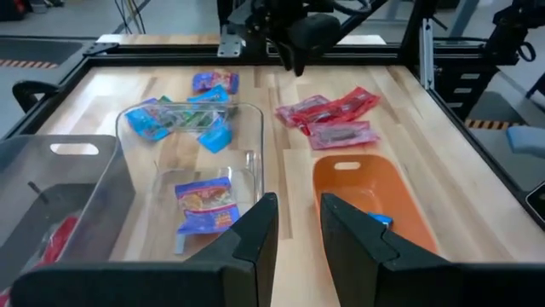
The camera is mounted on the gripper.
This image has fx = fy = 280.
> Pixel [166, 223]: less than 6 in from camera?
no
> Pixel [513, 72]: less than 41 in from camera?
no
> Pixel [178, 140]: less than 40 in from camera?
yes
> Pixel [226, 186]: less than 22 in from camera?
yes
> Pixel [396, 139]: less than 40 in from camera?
yes
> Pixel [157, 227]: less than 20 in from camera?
yes
